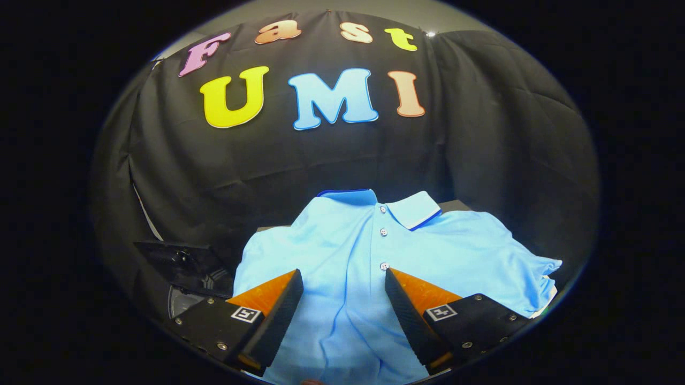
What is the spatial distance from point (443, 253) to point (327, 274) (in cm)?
13.0

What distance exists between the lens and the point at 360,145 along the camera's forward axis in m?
0.720

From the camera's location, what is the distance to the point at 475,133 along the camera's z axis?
24.15 inches

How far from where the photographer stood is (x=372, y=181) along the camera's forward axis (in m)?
0.799

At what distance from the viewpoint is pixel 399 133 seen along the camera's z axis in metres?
0.729

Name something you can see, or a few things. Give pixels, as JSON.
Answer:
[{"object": "washing machine", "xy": [185, 278]}, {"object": "light blue polo shirt", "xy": [374, 251]}]

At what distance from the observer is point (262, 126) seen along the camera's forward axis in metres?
0.593

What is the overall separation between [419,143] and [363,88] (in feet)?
1.313

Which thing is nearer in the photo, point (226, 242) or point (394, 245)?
point (394, 245)

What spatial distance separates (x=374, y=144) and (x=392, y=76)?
1.375ft

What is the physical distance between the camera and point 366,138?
71.1 centimetres

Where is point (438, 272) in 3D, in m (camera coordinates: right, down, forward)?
(0.093, 0.085, 0.145)

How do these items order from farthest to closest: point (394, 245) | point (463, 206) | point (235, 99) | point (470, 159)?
point (470, 159), point (235, 99), point (463, 206), point (394, 245)

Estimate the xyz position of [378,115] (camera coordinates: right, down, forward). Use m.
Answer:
(0.141, -0.422, 0.678)

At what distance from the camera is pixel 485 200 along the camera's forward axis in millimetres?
654

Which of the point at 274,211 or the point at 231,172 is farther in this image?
the point at 274,211

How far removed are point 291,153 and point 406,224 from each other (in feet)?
1.968

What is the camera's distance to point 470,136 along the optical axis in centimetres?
63.9
